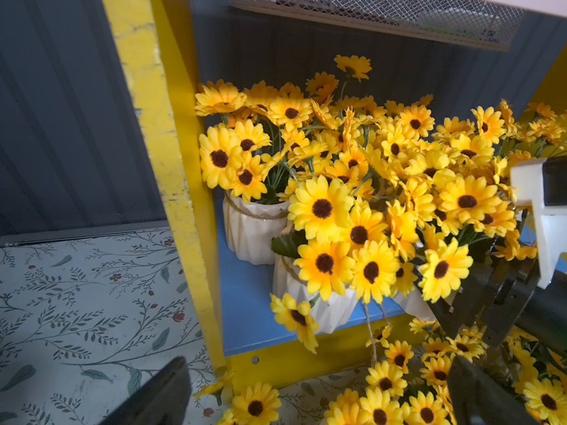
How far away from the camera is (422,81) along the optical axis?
49.0 centimetres

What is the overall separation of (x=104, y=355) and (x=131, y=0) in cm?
41.4

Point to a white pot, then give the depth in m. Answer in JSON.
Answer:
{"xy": [414, 305], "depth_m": 0.261}

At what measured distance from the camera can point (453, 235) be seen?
17.7 centimetres

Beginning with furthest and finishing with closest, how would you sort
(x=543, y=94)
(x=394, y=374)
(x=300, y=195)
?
(x=543, y=94), (x=394, y=374), (x=300, y=195)

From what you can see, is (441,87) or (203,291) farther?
(441,87)

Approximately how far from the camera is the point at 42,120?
426 millimetres

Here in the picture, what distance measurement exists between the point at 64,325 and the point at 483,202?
51.5 centimetres

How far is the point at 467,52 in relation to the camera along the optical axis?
470 millimetres

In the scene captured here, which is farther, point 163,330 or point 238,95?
point 163,330

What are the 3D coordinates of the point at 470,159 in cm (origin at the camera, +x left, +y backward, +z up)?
(-15.0, -19.3, 3.9)

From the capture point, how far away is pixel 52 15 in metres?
0.357

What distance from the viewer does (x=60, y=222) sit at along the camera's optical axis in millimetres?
534

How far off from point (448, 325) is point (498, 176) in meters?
0.123

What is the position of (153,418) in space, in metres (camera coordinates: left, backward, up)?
(0.037, -0.080, -0.056)

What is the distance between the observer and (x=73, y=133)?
44.2 centimetres

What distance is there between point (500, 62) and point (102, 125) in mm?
736

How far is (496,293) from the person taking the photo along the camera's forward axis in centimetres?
18.2
